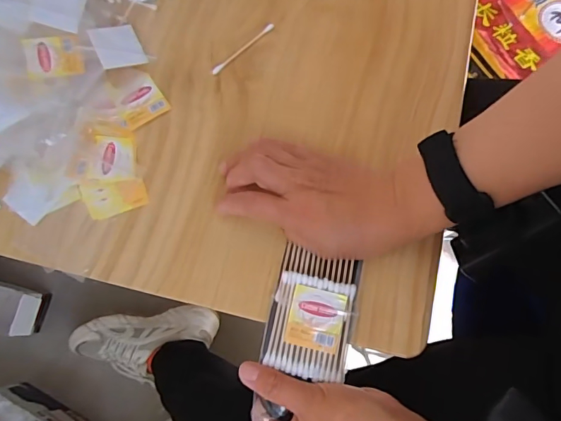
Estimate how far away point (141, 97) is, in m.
0.38
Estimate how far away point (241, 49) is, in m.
0.38
